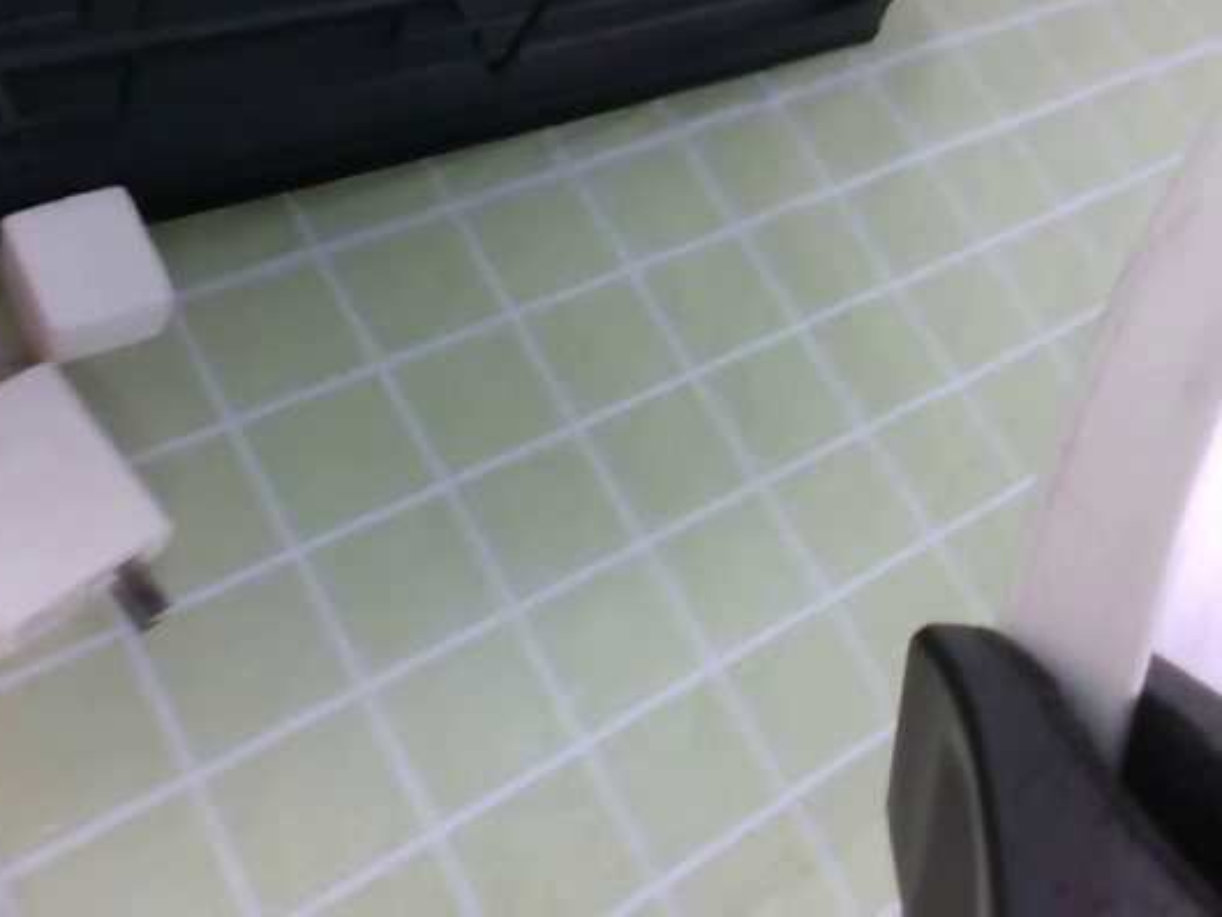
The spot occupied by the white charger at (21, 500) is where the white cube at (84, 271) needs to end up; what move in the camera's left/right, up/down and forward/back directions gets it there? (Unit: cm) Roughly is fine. 1 cm left; 5 cm down; 3 cm back
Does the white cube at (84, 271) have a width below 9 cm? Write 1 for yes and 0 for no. 1
